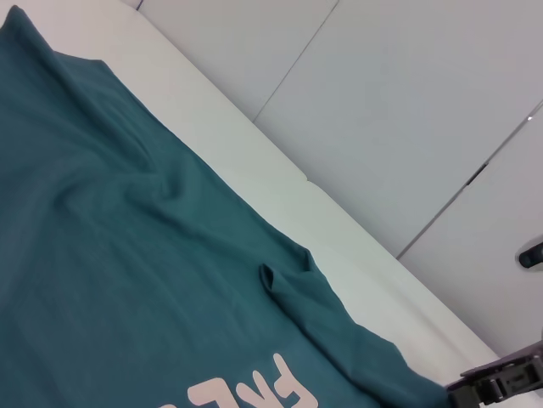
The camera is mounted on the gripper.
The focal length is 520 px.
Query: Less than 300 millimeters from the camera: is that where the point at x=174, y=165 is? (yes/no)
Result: no
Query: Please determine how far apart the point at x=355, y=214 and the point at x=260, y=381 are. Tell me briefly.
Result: Around 598 millimeters, point to point.
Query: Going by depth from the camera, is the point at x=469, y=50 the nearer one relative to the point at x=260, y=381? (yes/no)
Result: no
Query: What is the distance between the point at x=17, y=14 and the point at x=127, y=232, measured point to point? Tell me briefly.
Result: Looks like 286 millimeters.
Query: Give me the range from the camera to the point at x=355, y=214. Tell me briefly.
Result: Close to 913 millimeters.
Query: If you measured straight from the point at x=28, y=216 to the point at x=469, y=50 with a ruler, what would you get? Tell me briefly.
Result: 730 millimeters or so.
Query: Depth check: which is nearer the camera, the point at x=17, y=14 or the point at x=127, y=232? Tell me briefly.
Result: That would be the point at x=127, y=232.
